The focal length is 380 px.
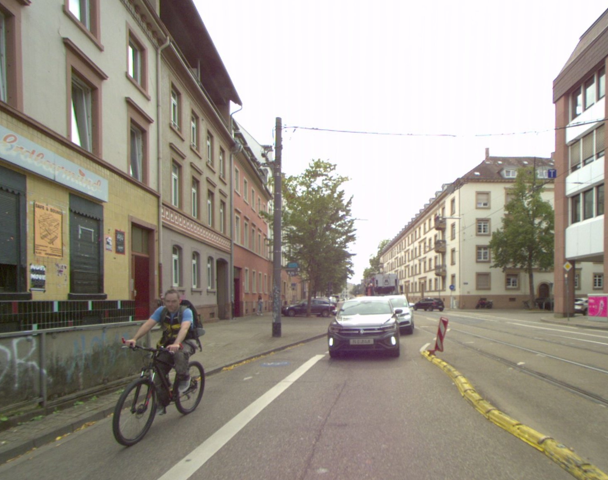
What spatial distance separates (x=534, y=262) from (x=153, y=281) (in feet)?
138

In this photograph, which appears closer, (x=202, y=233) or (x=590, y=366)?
(x=590, y=366)

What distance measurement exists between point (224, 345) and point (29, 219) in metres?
5.80

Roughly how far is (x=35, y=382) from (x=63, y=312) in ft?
18.5

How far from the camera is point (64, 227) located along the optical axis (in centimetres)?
1051

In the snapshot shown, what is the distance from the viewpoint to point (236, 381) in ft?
24.8

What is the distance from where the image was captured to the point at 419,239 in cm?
6702

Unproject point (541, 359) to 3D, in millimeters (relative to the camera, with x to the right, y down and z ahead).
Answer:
(6033, 2952, 8516)

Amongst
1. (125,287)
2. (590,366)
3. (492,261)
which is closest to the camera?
(590,366)

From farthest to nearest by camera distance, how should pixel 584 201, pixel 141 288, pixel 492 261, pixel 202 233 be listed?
1. pixel 492 261
2. pixel 584 201
3. pixel 202 233
4. pixel 141 288

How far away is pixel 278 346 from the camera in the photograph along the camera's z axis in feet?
39.6

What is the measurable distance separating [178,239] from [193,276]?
2279mm

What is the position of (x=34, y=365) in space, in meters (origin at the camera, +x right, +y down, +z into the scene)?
(-3.20, 1.55, 4.88)

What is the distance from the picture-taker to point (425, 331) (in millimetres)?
16235

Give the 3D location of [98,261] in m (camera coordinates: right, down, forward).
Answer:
(-5.69, 0.71, 11.72)

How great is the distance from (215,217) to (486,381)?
18.2 meters

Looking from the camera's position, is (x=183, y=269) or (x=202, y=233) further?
(x=202, y=233)

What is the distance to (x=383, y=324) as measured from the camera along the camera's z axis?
8795mm

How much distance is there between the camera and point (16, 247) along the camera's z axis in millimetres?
8960

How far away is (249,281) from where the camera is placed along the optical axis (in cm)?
2970

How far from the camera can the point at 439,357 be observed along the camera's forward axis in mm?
9093

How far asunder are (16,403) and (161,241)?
11.1 m

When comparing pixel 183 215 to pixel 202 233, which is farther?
pixel 202 233
